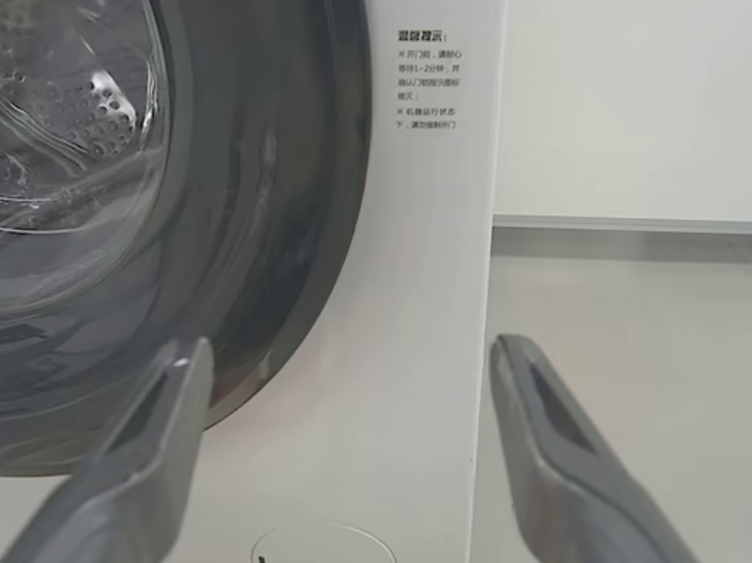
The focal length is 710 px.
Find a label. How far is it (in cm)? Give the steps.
Location: (429, 53)
Edges: (429, 26), (429, 132)
Span in the image = 132 − 26 = 106 px
Actual span ≈ 4.9 cm
Depth = focal length × actual span ÷ span in the image = 710 × 4.9 ÷ 106 = 32.8 cm
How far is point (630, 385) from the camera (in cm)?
87.7
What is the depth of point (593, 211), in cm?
103.1
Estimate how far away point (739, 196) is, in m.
0.999
